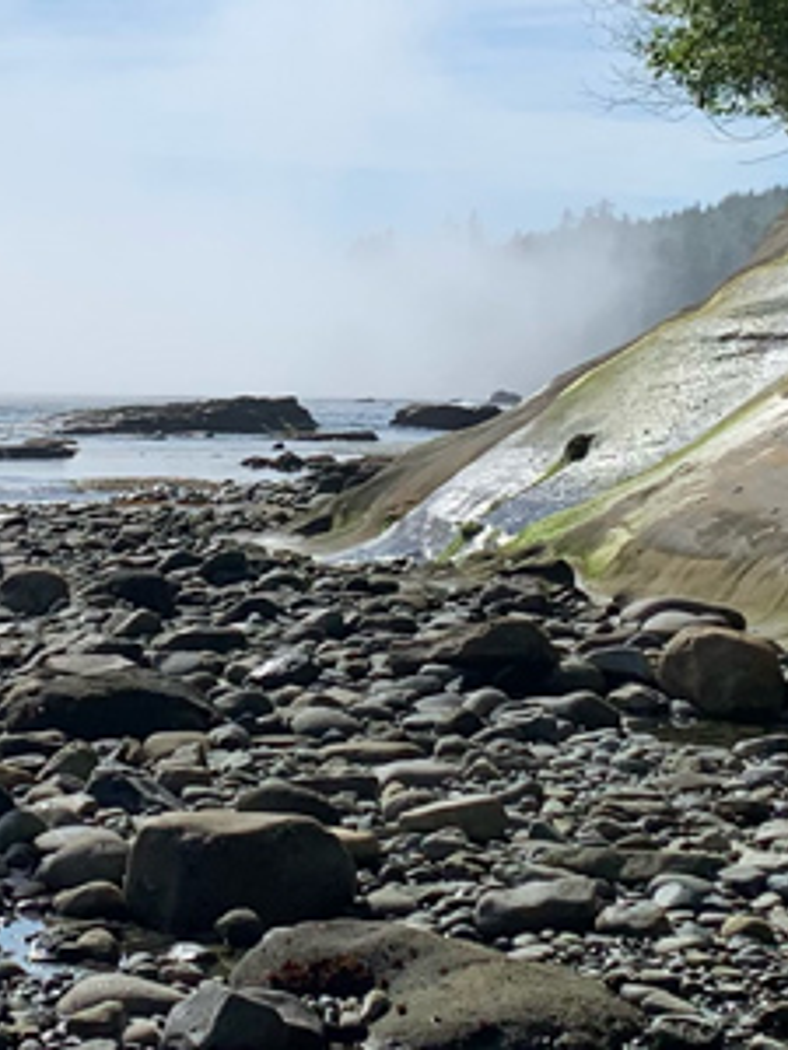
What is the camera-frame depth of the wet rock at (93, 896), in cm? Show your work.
Edges: (52, 900), (125, 900)
True span across the line of sight ≈ 32.5 cm
Apparent span = 125 − 52 = 73 px
Focal length ≈ 1920 px
Depth = focal length × true span ÷ apparent span = 1920 × 32.5 ÷ 73 = 854.8 cm
